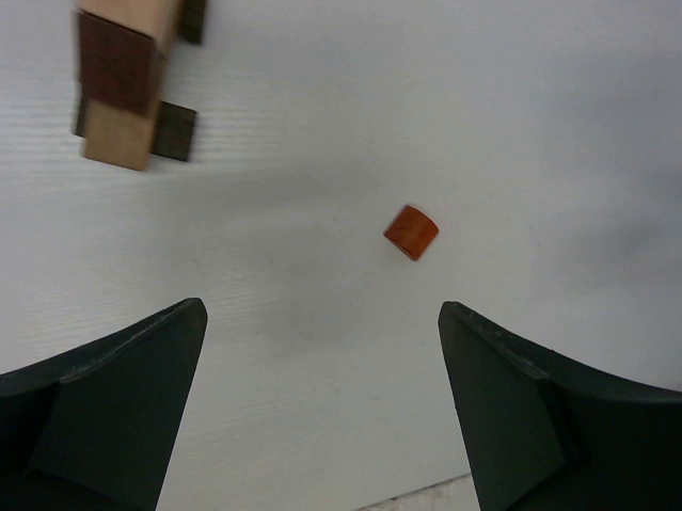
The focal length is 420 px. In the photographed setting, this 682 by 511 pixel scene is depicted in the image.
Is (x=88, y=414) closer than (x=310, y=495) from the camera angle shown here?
Yes

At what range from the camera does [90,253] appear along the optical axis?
257mm

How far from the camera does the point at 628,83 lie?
0.369 metres

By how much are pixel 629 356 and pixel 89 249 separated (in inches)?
20.23

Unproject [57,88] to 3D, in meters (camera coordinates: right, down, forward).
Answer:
(-0.162, -0.096, 0.236)

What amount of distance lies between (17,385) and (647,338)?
0.543 meters

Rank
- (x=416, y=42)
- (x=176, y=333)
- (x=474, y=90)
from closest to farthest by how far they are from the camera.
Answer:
1. (x=176, y=333)
2. (x=416, y=42)
3. (x=474, y=90)

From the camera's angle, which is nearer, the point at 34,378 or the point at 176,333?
the point at 34,378

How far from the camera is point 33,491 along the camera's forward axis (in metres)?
0.069

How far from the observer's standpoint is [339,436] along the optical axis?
343 mm

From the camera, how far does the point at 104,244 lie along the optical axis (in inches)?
10.19

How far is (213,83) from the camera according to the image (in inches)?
10.32

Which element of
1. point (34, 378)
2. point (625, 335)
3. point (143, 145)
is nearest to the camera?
point (34, 378)

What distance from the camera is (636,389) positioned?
0.234ft

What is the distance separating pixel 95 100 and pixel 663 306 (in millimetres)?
540

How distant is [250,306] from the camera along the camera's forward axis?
0.297m

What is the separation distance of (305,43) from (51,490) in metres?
0.274

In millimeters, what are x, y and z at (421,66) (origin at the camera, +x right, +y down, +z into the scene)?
(58, -137, 305)

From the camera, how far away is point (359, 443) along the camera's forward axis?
351mm

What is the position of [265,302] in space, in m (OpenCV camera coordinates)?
(-0.055, 0.034, 0.300)

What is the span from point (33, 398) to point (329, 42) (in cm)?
27.4

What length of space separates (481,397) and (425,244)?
0.217 metres
